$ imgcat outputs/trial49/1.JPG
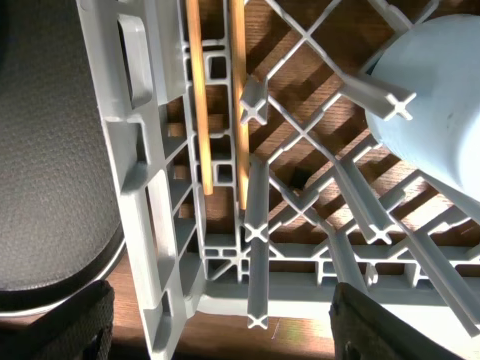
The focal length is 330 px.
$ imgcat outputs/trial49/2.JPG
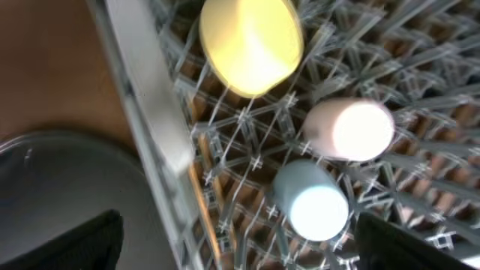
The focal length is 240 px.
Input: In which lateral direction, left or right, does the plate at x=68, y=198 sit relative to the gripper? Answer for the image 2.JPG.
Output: left
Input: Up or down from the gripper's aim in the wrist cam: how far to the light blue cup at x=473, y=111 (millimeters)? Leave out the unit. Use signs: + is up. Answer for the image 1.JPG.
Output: 48
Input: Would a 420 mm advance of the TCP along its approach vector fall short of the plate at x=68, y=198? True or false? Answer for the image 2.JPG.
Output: false
